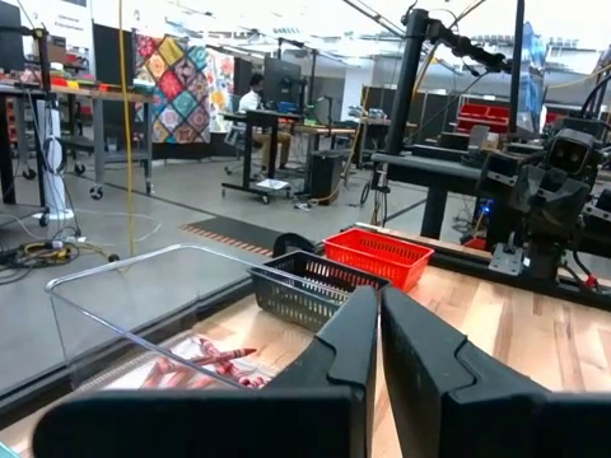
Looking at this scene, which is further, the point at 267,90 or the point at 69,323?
the point at 267,90

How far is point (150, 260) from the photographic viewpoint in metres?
0.419

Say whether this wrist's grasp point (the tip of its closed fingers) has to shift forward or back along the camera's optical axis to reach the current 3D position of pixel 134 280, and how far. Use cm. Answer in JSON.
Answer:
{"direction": "forward", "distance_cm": 30.0}

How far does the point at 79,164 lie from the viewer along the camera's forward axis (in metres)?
4.767

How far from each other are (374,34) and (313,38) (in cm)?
81.6

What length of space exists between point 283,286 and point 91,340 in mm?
208

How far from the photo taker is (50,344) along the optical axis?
72.30 inches

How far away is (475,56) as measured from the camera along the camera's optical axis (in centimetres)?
120.8

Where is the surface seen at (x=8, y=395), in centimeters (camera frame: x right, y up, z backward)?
(-23.4, -13.1, -34.4)

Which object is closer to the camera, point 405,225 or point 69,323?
point 69,323

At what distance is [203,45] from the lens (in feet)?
18.444

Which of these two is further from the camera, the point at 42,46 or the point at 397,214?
the point at 397,214

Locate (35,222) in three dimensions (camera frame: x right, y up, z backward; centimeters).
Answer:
(-200.2, 5.2, -323.9)

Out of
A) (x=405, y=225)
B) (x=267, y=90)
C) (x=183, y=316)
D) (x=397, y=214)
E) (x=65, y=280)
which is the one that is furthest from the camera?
(x=267, y=90)

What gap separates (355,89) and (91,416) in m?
5.757

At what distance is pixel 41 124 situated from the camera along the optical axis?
309.2 cm

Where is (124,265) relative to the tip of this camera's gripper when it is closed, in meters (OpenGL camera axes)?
(-0.183, -0.013, -0.280)

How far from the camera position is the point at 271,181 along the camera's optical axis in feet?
16.119

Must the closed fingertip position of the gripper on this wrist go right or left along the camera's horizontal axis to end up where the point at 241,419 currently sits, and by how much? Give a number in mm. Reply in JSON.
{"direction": "left", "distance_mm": 25}

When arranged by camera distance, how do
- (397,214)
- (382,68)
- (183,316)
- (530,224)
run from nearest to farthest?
(183,316) < (530,224) < (397,214) < (382,68)

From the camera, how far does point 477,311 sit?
1.908 ft

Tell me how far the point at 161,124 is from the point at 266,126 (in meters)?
1.822

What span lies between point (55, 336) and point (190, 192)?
286.1 cm

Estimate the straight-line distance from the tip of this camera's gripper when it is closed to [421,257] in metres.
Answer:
0.583

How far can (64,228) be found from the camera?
3.185 metres

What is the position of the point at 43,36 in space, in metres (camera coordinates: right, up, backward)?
(-1.736, 1.289, -2.908)

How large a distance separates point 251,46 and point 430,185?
5.280 metres
